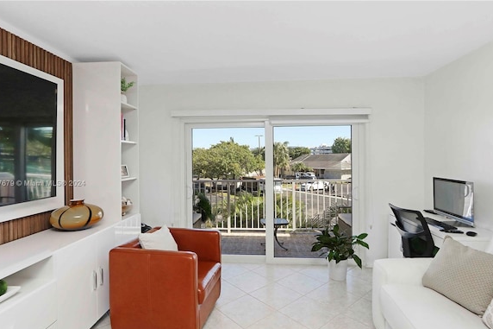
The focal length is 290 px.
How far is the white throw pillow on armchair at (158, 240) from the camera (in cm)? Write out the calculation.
Edges: (138, 239), (174, 239)
Real span ≈ 29.5 cm
Apparent span = 174 − 138 = 36 px
Depth = focal length × real span / apparent span = 290 × 29.5 / 36 = 237.6 cm
